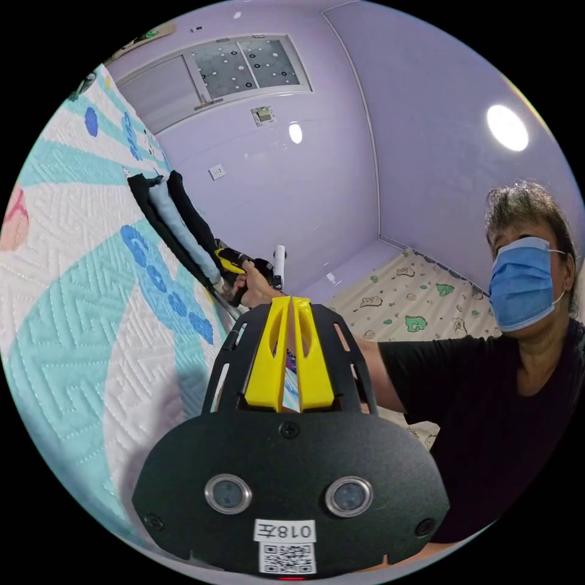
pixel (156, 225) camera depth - 0.34 m
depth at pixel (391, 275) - 2.25 m
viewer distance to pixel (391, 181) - 2.09 m
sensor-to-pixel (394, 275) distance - 2.23 m
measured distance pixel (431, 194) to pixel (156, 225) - 2.87 m
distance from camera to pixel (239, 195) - 1.55 m
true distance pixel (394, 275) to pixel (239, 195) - 2.26 m
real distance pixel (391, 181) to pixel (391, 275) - 1.52 m
